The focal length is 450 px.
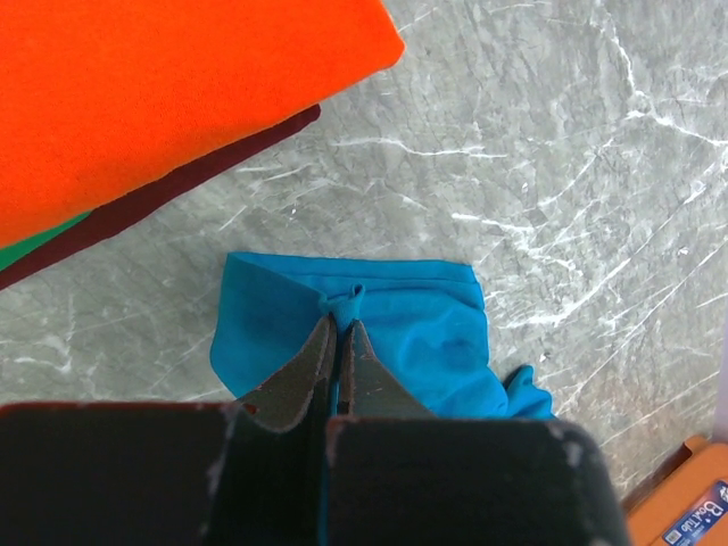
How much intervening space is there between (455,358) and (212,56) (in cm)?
27.0

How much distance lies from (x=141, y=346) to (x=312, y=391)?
200 millimetres

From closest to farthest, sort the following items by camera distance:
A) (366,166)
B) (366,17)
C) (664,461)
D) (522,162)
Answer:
(366,17)
(366,166)
(522,162)
(664,461)

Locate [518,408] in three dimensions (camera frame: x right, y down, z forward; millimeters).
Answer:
(140, 120, 400)

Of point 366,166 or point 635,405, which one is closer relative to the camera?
point 366,166

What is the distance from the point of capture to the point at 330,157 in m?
0.256

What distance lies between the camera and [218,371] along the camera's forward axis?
24.6 cm

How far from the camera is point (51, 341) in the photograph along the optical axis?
8.94 inches

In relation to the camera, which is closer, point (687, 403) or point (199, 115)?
point (199, 115)

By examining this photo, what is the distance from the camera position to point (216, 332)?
0.246 m

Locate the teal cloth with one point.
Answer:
(398, 330)

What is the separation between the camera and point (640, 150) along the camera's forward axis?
14.76 inches

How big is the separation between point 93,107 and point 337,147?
159mm

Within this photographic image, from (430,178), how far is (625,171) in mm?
198

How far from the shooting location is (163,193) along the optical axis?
184 millimetres

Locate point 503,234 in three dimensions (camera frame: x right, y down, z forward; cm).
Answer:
(10.7, -3.1, 33.9)

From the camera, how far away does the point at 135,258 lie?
0.230 m

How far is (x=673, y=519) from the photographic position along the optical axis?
0.593m
